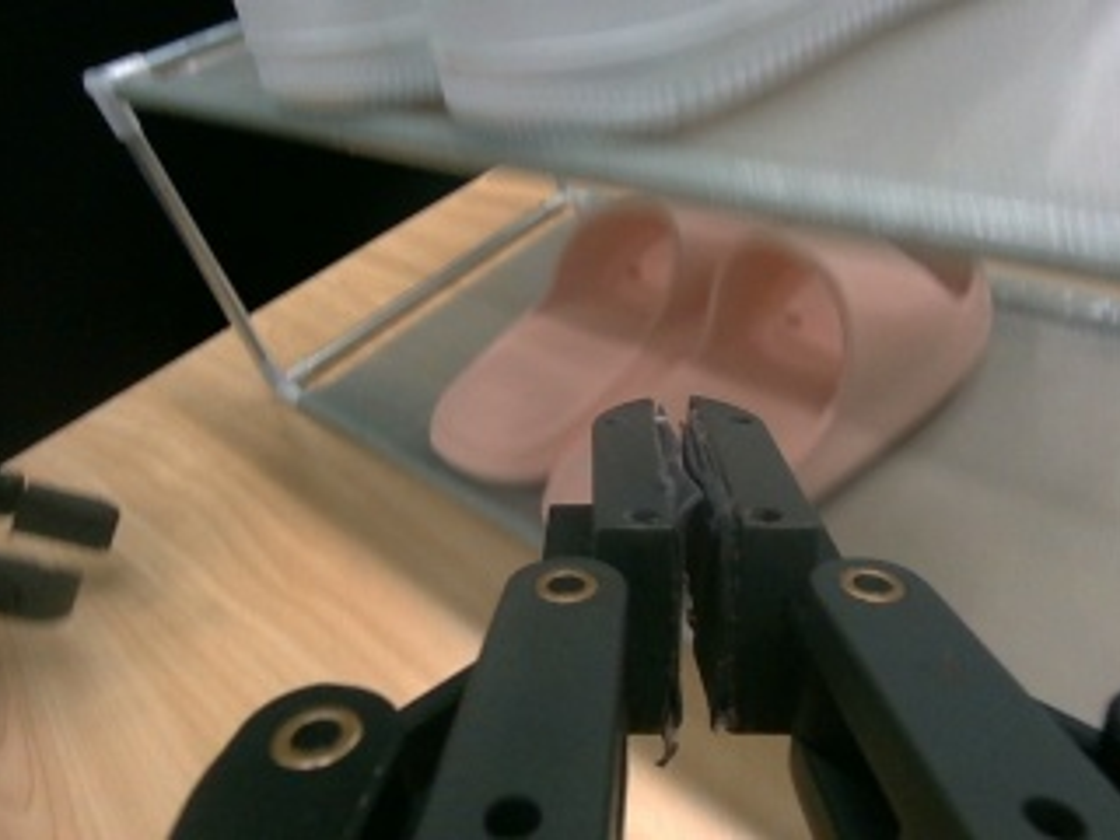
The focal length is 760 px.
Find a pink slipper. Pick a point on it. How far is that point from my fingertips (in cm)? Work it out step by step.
Where the fingertips would meet: pixel (667, 463), depth ≈ 11.2 cm
Pink slipper: pixel (862, 341), depth ≈ 30.4 cm
Ahead = object depth - fingertip depth = 30.4 - 11.2 = 19.2 cm
Right of the fingertips ≈ 9.3 cm
Down from the fingertips ≈ -3.8 cm
Total distance = sqrt(ahead^2 + right^2 + down^2) = sqrt(19.2^2 + 9.3^2 + (-3.8)^2) = 21.7 cm
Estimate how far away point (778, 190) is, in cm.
14.3
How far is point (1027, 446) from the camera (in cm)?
32.0
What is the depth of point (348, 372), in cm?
46.5
